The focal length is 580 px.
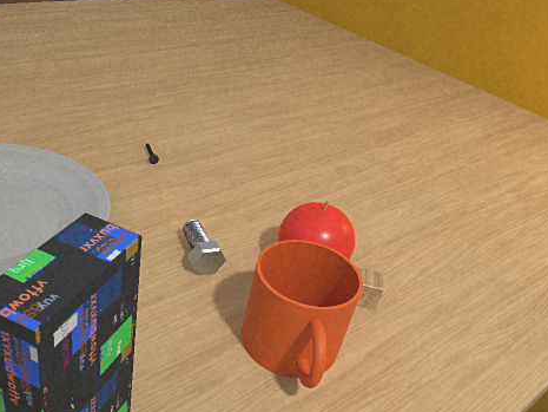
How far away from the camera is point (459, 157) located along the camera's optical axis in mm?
900

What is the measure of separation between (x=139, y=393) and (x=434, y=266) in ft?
1.188

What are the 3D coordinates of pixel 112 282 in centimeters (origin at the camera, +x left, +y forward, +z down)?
(8.7, 30.3, 4.1)

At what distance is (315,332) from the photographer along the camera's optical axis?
0.417m

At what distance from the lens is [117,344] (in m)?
0.337

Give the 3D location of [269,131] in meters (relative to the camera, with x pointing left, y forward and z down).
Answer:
(0.008, 0.853, -0.106)

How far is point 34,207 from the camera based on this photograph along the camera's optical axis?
58.4 centimetres

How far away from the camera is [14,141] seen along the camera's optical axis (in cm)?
69.6

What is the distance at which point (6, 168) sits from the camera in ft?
2.045

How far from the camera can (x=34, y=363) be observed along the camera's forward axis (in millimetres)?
257

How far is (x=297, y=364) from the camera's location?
45.0 cm

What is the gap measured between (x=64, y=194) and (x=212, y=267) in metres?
0.188

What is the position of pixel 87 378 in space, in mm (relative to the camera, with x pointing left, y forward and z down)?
(105, 313, 97)

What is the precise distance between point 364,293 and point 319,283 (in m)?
0.061

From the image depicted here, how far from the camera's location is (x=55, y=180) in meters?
0.621
